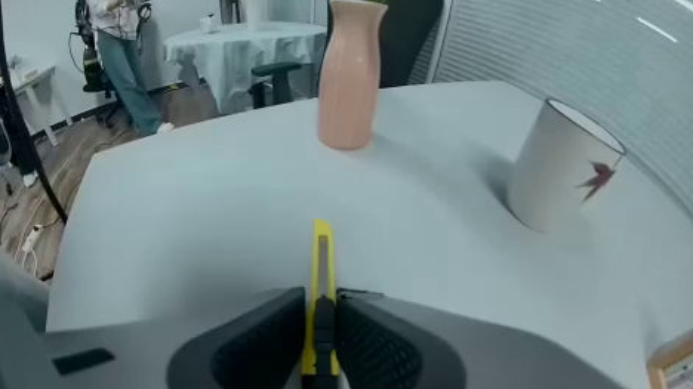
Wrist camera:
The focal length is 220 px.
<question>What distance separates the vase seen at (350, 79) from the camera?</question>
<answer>17.8 centimeters</answer>
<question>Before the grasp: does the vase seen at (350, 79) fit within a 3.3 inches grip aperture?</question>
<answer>yes</answer>
